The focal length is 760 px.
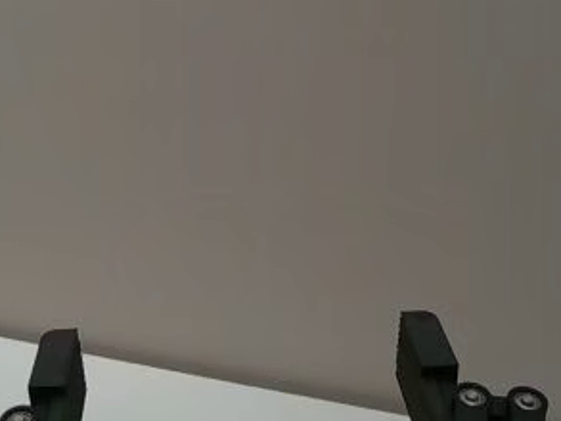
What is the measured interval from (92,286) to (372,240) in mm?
179

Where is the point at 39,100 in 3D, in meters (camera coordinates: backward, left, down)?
(-0.414, 0.136, -0.062)

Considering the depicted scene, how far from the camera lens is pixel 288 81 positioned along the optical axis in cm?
38.1

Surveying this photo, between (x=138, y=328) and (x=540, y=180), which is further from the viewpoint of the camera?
(x=138, y=328)

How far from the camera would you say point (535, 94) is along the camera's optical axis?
36.2 cm

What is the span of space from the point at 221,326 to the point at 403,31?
212 millimetres

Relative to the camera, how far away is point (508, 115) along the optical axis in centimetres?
36.9

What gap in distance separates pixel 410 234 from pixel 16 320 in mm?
267

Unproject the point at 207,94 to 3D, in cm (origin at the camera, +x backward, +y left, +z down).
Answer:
(-39.3, 3.9, -6.1)

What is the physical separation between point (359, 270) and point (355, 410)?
0.296 ft

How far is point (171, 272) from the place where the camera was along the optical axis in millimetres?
455

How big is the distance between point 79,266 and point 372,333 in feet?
0.60

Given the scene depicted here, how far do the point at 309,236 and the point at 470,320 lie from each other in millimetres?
100

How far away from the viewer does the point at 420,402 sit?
15.7 cm

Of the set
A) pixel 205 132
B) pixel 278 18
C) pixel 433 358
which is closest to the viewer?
pixel 433 358

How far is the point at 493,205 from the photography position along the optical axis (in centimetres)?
39.4

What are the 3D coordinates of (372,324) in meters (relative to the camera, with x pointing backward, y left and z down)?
(-0.445, -0.052, 0.065)

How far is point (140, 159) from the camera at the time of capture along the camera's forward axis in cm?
42.1

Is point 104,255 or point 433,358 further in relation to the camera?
point 104,255

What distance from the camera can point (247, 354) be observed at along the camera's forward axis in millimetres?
473

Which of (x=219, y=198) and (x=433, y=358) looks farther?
(x=219, y=198)

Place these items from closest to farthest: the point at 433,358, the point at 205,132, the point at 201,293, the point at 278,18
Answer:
the point at 433,358 < the point at 278,18 < the point at 205,132 < the point at 201,293

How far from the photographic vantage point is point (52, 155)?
1.412 ft
